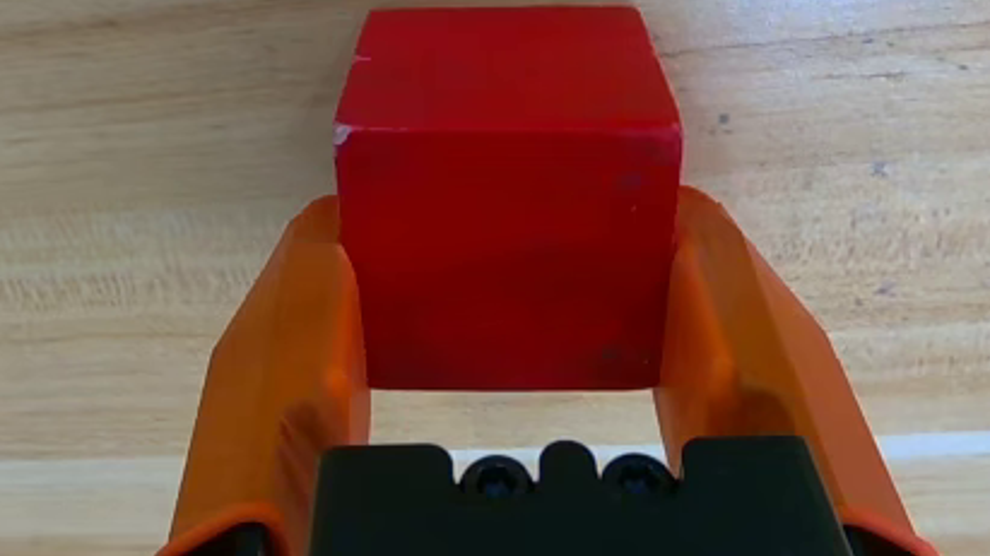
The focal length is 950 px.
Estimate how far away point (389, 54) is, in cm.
12.6
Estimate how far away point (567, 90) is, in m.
0.116
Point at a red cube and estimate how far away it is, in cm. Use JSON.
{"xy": [509, 140], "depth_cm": 10.9}
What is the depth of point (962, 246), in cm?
15.7
